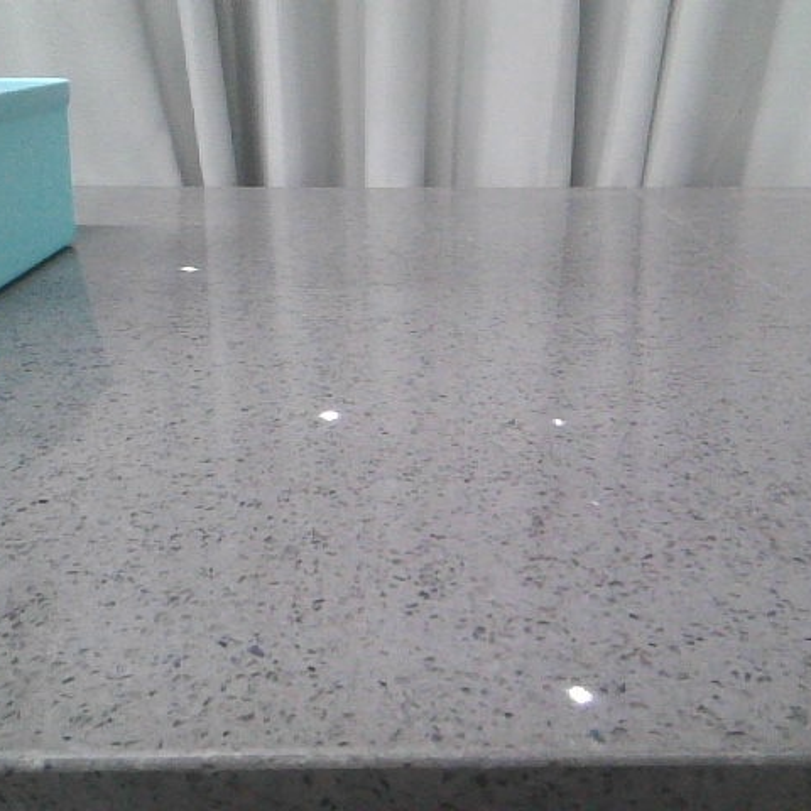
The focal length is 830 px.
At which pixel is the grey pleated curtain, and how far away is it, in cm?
(168, 93), 78.8 cm
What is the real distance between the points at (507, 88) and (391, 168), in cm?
12.3
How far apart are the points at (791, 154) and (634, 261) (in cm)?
18.1
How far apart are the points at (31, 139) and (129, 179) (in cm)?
28.0
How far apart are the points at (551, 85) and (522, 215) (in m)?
0.112
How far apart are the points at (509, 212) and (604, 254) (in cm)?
9.8
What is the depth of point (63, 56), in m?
0.703
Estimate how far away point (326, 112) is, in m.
0.798
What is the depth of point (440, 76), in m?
0.794
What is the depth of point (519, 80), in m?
0.722
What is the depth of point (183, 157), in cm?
80.9
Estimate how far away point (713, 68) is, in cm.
72.6
